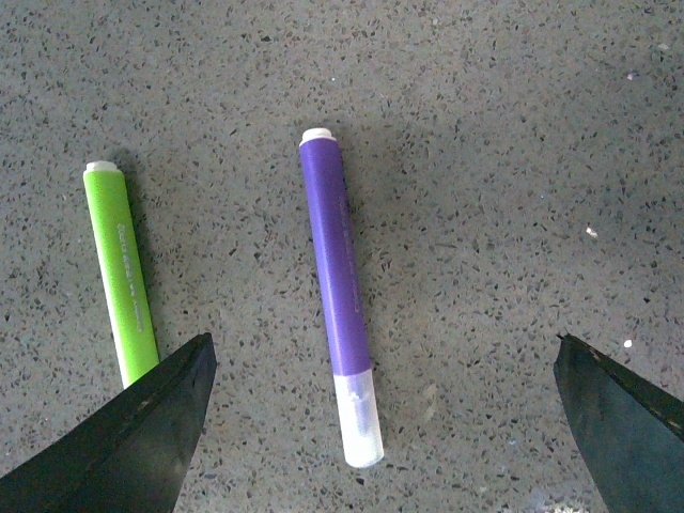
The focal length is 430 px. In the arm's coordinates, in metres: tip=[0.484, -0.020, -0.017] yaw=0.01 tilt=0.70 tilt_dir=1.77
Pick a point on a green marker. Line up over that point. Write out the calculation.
Green marker: pixel (105, 184)
Spot straight below the gripper: (388, 344)
Gap right in the picture ~ -0.116 m
Gap up in the picture ~ 0.063 m
Picture right, in the arm's axes = (cos(yaw), sin(yaw)) = (cos(0.01), sin(0.01)) = (1.000, 0.010)
Picture up, in the arm's axes = (-sin(yaw), cos(yaw)) = (-0.010, 1.000)
Move = gap right * picture right + gap up * picture up = -0.116 * (1.000, 0.010) + 0.063 * (-0.010, 1.000) = (-0.117, 0.062) m
New position = tip + move = (0.484, -0.020) + (-0.117, 0.062) = (0.367, 0.042) m
Length of the move = sqrt((-0.117)**2 + 0.062**2) = 0.132 m
Already lined up (within 0.02 m)? 0.132 >= 0.02, so no
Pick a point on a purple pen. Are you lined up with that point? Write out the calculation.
Purple pen: pixel (319, 150)
Spot straight below the gripper: (388, 344)
Gap right in the picture ~ -0.026 m
Gap up in the picture ~ 0.074 m
Picture right, in the arm's axes = (cos(yaw), sin(yaw)) = (cos(0.01), sin(0.01)) = (1.000, 0.010)
Picture up, in the arm's axes = (-sin(yaw), cos(yaw)) = (-0.010, 1.000)
Move = gap right * picture right + gap up * picture up = -0.026 * (1.000, 0.010) + 0.074 * (-0.010, 1.000) = (-0.027, 0.074) m
New position = tip + move = (0.484, -0.020) + (-0.027, 0.074) = (0.457, 0.054) m
Length of the move = sqrt((-0.027)**2 + 0.074**2) = 0.079 m
Lined up (within 0.02 m)? 0.079 >= 0.02, so no
